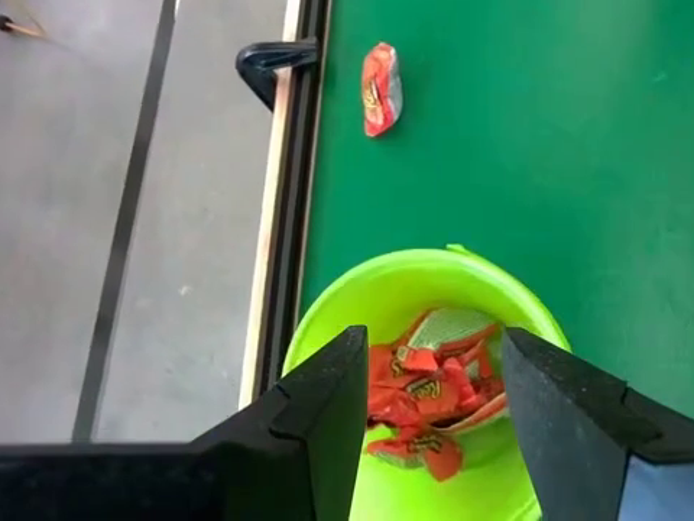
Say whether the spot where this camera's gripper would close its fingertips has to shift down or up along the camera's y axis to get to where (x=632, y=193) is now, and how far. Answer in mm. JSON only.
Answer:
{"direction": "up", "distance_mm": 68}

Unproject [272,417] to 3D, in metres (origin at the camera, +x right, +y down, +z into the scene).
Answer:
(-0.010, 0.022, 0.065)

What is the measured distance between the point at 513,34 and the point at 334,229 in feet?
0.71

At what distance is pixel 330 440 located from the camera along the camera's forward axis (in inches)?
2.66

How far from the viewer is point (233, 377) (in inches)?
53.62

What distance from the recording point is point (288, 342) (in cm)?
38.2

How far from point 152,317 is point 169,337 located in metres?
0.10

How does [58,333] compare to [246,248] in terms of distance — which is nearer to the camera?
[246,248]

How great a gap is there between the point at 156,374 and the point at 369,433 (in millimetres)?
1335

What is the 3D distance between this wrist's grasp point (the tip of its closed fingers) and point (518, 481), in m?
0.19

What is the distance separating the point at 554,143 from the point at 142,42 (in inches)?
75.60

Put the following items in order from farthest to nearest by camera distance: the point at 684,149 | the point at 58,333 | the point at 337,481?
the point at 58,333, the point at 684,149, the point at 337,481

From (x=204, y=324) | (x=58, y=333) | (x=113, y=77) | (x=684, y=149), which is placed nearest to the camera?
(x=684, y=149)

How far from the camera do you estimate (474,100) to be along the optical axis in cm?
36.9

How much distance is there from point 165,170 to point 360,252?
144.5 centimetres

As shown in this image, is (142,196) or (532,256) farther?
(142,196)

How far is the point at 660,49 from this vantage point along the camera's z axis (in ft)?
1.06

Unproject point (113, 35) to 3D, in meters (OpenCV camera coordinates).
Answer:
(-0.905, -0.879, 1.929)

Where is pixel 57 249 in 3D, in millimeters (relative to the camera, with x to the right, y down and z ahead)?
(-1015, -37, 1754)

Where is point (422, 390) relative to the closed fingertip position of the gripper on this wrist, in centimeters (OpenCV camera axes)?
(2.6, 5.9, 17.6)

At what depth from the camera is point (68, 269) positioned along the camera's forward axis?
1.71 m

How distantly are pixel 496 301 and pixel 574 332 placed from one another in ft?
0.30

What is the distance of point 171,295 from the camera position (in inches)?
59.53

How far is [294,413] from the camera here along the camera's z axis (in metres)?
0.07

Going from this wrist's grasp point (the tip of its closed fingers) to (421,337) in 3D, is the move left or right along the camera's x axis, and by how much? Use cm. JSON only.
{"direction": "right", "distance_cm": 2.6}

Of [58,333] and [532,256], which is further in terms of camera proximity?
[58,333]

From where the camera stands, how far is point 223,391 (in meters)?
1.36
